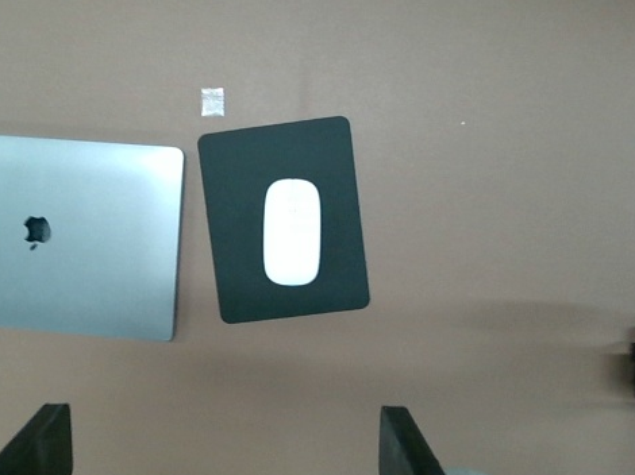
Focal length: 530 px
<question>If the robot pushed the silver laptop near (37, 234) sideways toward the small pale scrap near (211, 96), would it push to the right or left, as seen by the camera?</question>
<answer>right</answer>
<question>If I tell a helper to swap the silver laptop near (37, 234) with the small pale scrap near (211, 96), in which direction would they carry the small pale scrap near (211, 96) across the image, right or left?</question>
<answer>left</answer>
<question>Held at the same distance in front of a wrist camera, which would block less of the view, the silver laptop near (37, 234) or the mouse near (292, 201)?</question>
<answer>the mouse</answer>
